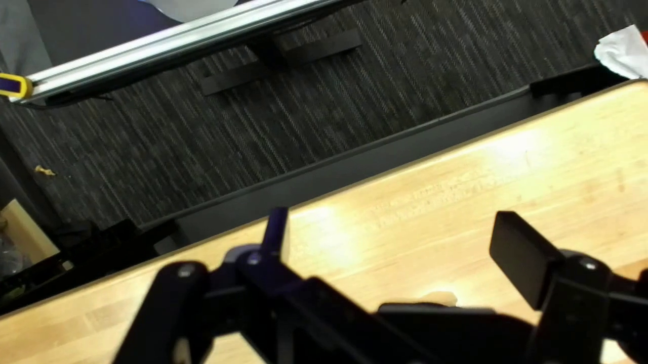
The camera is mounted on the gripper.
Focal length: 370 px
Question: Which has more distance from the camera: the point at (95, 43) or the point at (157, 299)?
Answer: point at (95, 43)

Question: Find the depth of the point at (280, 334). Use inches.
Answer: 3.8

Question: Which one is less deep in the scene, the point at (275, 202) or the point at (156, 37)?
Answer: point at (156, 37)

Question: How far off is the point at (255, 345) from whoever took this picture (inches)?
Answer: 4.3

